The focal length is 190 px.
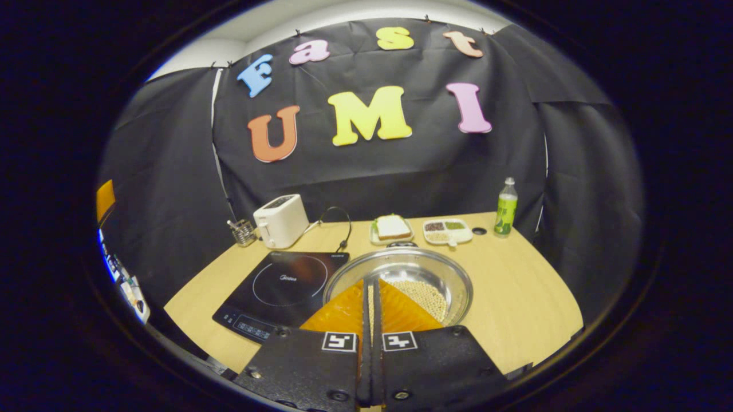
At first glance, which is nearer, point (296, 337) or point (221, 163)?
point (296, 337)

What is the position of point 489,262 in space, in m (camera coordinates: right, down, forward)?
(0.343, 0.167, 0.415)

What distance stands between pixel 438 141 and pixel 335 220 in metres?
0.70

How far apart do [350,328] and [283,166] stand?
0.97m

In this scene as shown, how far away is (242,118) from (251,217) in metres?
0.71

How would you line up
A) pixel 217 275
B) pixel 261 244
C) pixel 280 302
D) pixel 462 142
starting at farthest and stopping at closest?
pixel 462 142 > pixel 261 244 > pixel 217 275 > pixel 280 302

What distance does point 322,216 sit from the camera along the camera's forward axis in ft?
3.02

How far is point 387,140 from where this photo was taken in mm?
812

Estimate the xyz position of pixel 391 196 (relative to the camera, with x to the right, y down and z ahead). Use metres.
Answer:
(0.119, -0.073, 0.893)

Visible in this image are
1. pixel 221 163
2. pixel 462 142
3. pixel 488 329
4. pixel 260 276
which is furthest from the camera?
pixel 221 163

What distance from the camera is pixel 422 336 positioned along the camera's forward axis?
63 mm

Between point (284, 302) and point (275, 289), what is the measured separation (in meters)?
0.06

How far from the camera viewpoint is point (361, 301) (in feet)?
0.36

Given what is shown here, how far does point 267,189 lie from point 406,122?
84.4cm

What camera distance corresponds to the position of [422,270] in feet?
1.29

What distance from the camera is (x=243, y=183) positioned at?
3.024 ft

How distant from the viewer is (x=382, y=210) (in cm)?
92.3

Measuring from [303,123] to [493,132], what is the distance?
100.0 cm

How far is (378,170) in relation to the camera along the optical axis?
86.0cm

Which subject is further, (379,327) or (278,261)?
(278,261)

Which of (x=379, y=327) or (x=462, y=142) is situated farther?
(x=462, y=142)

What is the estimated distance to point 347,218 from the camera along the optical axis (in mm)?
954

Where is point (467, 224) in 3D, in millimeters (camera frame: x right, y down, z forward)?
(388, 65, 641)
